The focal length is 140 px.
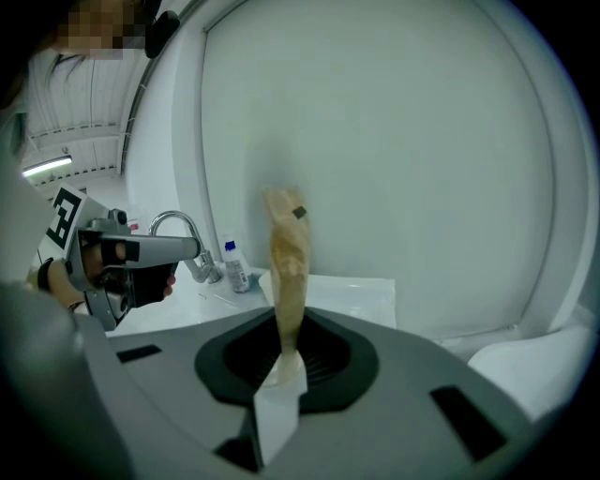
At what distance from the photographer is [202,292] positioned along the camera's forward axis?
369 millimetres

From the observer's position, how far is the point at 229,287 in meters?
0.372

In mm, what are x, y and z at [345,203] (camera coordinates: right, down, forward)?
(128, -97, 375)

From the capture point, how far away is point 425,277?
12.98 inches

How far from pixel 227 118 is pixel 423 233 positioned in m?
0.801

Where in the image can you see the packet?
[288, 258]

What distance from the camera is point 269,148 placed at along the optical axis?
0.415m

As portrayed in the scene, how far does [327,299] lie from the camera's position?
26.7 centimetres

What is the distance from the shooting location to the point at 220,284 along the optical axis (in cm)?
39.1

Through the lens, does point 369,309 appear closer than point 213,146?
Yes

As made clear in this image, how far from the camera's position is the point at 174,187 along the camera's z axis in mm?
484

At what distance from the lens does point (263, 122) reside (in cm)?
39.2

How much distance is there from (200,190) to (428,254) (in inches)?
36.06

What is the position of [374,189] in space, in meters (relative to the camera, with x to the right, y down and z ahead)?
(0.195, -0.127, 0.332)

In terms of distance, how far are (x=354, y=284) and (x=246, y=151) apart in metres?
0.548

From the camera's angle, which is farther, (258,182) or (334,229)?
(258,182)

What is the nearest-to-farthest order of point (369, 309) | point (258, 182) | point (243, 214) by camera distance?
point (369, 309) → point (258, 182) → point (243, 214)

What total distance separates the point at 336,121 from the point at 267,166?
25.2 cm
